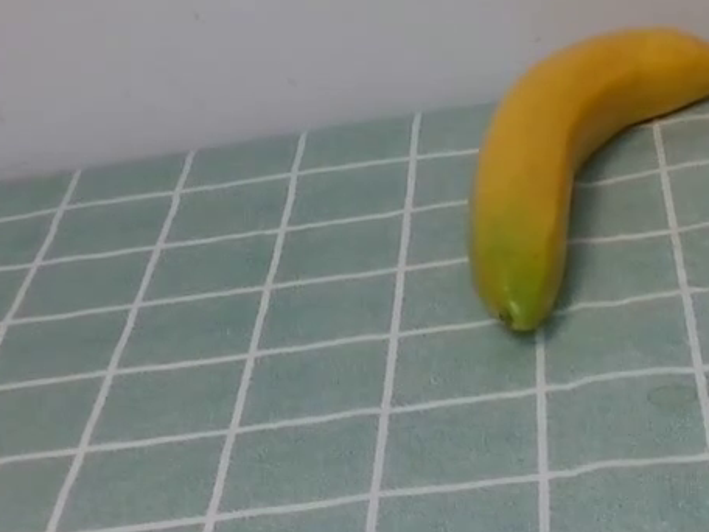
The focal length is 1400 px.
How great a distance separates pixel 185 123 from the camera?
0.572 meters

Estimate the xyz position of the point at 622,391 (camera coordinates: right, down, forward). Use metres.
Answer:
(0.075, 0.035, 0.389)

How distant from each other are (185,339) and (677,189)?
0.564 feet

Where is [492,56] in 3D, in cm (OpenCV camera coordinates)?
(5.4, -8.1, 55.3)

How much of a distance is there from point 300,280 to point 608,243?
0.104 metres

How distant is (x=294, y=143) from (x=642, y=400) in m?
0.224

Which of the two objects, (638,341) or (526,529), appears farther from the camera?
(638,341)

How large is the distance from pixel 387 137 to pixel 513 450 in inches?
8.02

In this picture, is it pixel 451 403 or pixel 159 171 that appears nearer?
pixel 451 403

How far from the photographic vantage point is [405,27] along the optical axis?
21.53 inches

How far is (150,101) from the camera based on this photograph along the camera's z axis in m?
0.567

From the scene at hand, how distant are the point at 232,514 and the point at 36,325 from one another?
0.446 feet

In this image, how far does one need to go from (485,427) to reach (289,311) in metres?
0.097

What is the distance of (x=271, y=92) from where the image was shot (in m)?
0.565

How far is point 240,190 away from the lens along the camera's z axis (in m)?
0.540

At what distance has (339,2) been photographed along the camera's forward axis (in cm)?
54.2

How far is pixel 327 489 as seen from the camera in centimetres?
38.2

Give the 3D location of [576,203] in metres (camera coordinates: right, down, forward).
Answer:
(0.076, -0.022, 0.480)

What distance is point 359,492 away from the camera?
14.86 inches

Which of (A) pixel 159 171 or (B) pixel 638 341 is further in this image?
(A) pixel 159 171

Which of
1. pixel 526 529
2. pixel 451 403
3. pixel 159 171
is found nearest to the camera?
pixel 526 529

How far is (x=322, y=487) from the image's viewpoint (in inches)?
15.04

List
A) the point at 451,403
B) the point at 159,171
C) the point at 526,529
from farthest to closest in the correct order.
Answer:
the point at 159,171 → the point at 451,403 → the point at 526,529
